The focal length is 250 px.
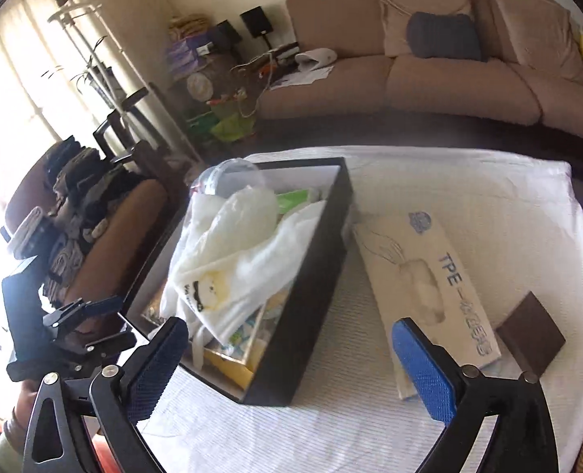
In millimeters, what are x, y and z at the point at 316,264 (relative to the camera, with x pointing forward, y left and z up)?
(276, -28, -31)

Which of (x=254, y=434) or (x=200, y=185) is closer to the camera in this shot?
(x=254, y=434)

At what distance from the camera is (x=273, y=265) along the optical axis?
292 mm

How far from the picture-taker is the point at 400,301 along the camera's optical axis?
0.284m

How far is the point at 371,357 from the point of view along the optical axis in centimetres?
27.4

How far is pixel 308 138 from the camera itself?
1.104 meters

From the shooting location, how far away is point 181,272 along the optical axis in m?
0.317

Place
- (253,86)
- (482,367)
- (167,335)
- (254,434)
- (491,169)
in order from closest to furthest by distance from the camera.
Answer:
(167,335) → (482,367) → (254,434) → (491,169) → (253,86)

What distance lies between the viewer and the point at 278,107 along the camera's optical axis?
1021 mm

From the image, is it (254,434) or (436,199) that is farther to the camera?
(436,199)

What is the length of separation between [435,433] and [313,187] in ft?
1.321

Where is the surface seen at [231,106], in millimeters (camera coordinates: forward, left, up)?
(1250, 337, 741)

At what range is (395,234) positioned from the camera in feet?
1.133

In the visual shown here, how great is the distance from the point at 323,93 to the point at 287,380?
3.282 ft

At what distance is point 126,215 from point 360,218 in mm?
875

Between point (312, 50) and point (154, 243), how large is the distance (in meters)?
1.216

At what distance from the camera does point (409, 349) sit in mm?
89

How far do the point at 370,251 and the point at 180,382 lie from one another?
1.242ft

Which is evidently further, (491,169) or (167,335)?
(491,169)

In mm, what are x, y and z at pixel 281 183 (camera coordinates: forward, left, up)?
(431, 18, 94)

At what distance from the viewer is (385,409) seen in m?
0.226

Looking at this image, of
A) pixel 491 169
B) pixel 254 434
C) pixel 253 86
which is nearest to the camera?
pixel 254 434

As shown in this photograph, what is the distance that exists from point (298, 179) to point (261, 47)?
5.217ft
